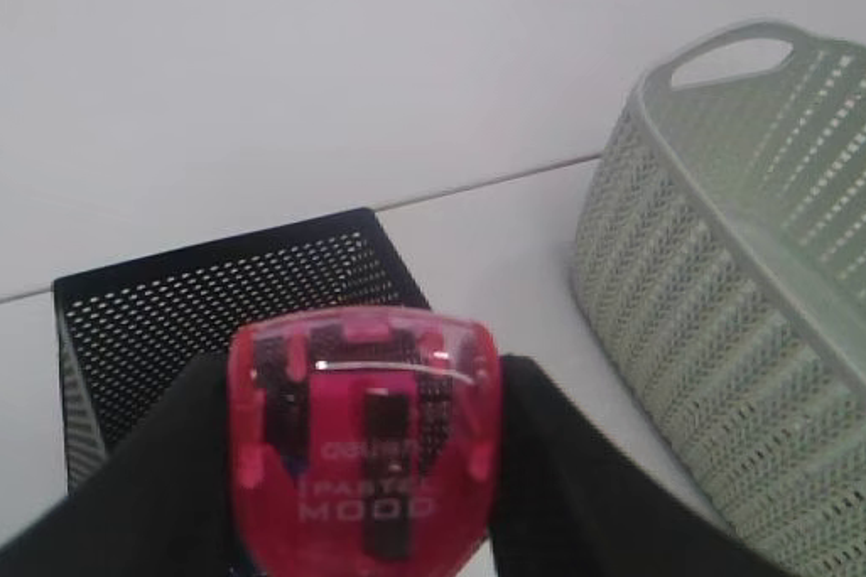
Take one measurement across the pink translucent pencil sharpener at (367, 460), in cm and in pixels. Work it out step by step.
True size ≈ 3.4 cm
Edges: (232, 460), (497, 460)
Size in the image = 497 − 232 = 265 px
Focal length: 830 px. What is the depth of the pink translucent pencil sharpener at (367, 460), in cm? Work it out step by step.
Distance from the camera = focal length × true size ÷ size in the image = 830 × 3.4 ÷ 265 = 10.6 cm
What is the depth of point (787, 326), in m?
0.225
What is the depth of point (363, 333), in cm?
10.6
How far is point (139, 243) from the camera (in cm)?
30.0
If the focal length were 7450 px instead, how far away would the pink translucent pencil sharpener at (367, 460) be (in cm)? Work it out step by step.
Distance from the camera = focal length × true size ÷ size in the image = 7450 × 3.4 ÷ 265 = 95.6 cm
